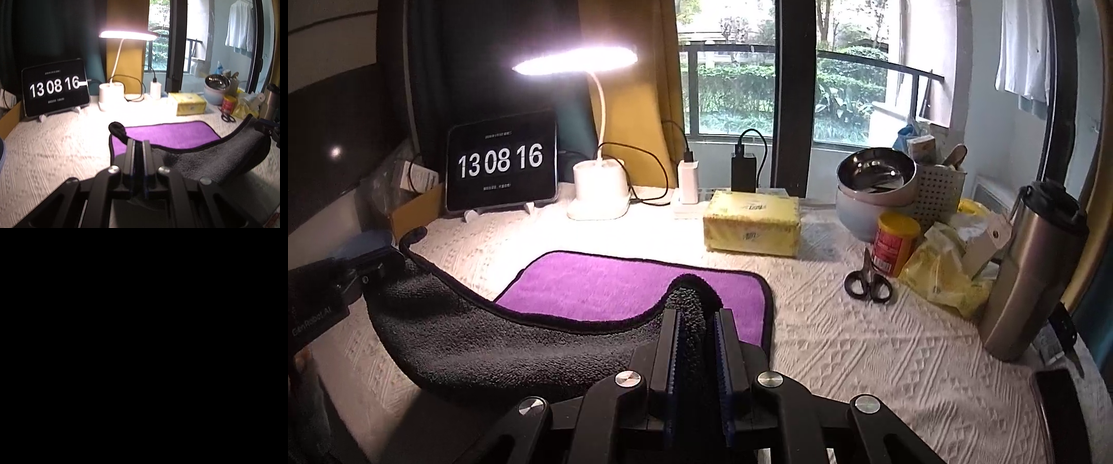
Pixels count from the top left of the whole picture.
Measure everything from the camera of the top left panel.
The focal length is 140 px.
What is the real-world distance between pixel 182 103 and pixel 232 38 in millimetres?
1850

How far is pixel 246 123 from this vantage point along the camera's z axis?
0.636 feet

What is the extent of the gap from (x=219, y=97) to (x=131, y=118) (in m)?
0.37

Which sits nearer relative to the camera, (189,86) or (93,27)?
(93,27)

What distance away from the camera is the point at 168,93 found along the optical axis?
49.5cm

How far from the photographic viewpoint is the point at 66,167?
231mm

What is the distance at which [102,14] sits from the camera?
0.34m

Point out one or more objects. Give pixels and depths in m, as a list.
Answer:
- towel (173, 135): 0.344 m
- white textured tablecloth (55, 144): 0.282 m

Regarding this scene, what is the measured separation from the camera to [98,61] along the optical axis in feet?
1.48

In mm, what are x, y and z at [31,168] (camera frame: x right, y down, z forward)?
(-233, 121, 202)

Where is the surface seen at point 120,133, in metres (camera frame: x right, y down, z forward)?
(-0.024, 0.024, 0.164)

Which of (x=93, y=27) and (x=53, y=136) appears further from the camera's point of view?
(x=93, y=27)

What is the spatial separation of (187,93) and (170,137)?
230mm

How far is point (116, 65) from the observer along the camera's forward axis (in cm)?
44.8

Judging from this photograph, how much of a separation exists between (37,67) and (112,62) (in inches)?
11.20

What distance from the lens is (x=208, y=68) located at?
215.1 centimetres

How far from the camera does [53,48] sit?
379 mm
